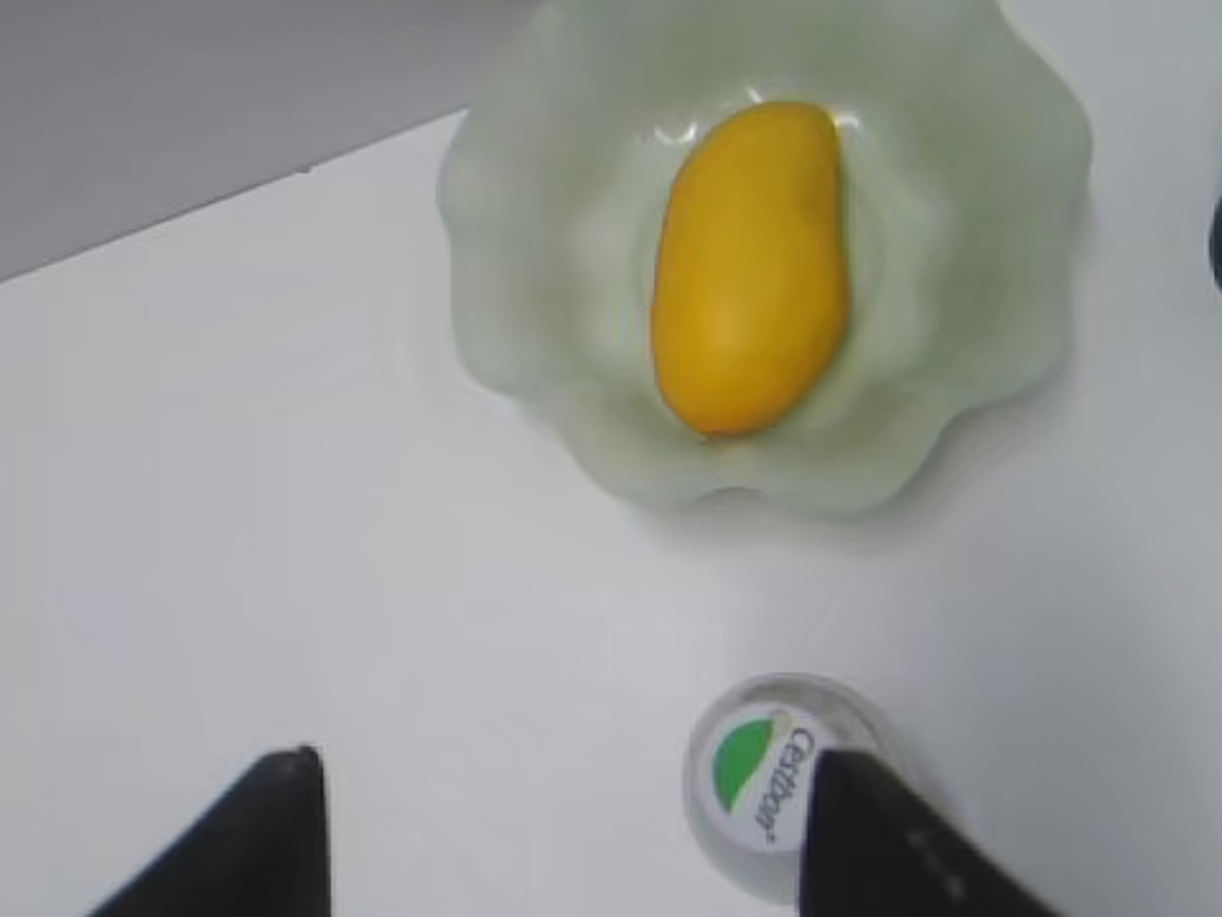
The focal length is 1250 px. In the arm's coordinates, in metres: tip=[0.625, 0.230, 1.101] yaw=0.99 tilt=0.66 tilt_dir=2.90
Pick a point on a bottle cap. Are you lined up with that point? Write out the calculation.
Bottle cap: pixel (767, 783)
Spot straight below the gripper: (720, 831)
Offset right in the image ≈ 0.010 m
Offset up in the image ≈ 0.010 m
Image right, in the arm's axes = (cos(yaw), sin(yaw)) = (cos(0.99), sin(0.99)) = (0.549, 0.836)
Image up, in the arm's axes = (-sin(yaw), cos(yaw)) = (-0.836, 0.549)
Move = offset right × image right + offset up × image up = 0.010 × (0.549, 0.836) + 0.010 × (-0.836, 0.549) = (-0.003, 0.014) m
New position = tip + move = (0.625, 0.230) + (-0.003, 0.014) = (0.622, 0.244) m
Length of the move = √((-0.003)² + 0.014²) = 0.014 m
Lined up (within 0.02 m)? 0.014 < 0.02, so yes
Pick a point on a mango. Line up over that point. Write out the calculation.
Mango: pixel (749, 255)
Spot straight below the gripper: (720, 831)
Offset right in the image ≈ 0.001 m
Offset up in the image ≈ 0.184 m
Image right, in the arm's axes = (cos(yaw), sin(yaw)) = (cos(0.99), sin(0.99)) = (0.549, 0.836)
Image up, in the arm's axes = (-sin(yaw), cos(yaw)) = (-0.836, 0.549)
Move = offset right × image right + offset up × image up = 0.001 × (0.549, 0.836) + 0.184 × (-0.836, 0.549) = (-0.153, 0.102) m
New position = tip + move = (0.625, 0.230) + (-0.153, 0.102) = (0.472, 0.332) m
Length of the move = √((-0.153)² + 0.102²) = 0.184 m
Lined up before moving (within 0.02 m)? 0.184 ≥ 0.02, so no
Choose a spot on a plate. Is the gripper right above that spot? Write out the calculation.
Plate: pixel (533, 222)
Spot straight below the gripper: (720, 831)
Offset right in the image ≈ -0.078 m
Offset up in the image ≈ 0.216 m
Image right, in the arm's axes = (cos(yaw), sin(yaw)) = (cos(0.99), sin(0.99)) = (0.549, 0.836)
Image up, in the arm's axes = (-sin(yaw), cos(yaw)) = (-0.836, 0.549)
Move = offset right × image right + offset up × image up = -0.078 × (0.549, 0.836) + 0.216 × (-0.836, 0.549) = (-0.223, 0.053) m
New position = tip + move = (0.625, 0.230) + (-0.223, 0.053) = (0.402, 0.283) m
Length of the move = √((-0.223)² + 0.053²) = 0.229 m
Lined up (within 0.02 m)? 0.229 ≥ 0.02, so no
